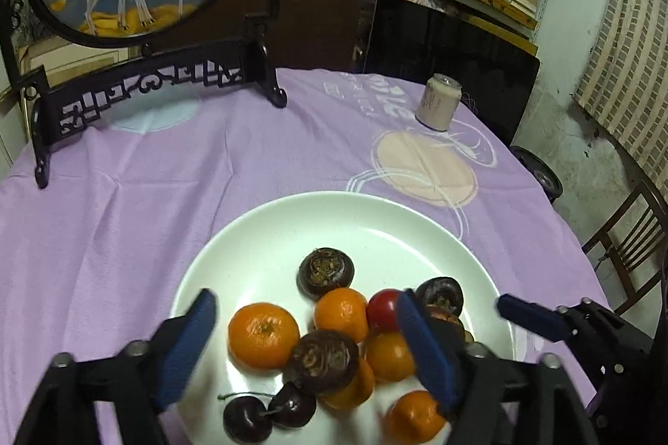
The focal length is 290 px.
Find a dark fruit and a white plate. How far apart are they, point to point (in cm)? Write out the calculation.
Dark fruit: at (327, 270), depth ≈ 20.1 cm
White plate: at (389, 251), depth ≈ 24.6 cm
Difference in the image plane ≈ 5.9 cm
Depth difference = 24.6 - 20.1 = 4.5 cm
Straight-line distance = sqrt(difference in the image plane^2 + depth difference^2) = sqrt(5.9^2 + 4.5^2) = 7.4 cm
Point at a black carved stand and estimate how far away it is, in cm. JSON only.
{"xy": [110, 87], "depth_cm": 29.8}
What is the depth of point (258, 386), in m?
0.161
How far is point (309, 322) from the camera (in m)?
0.197
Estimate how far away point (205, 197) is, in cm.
26.9
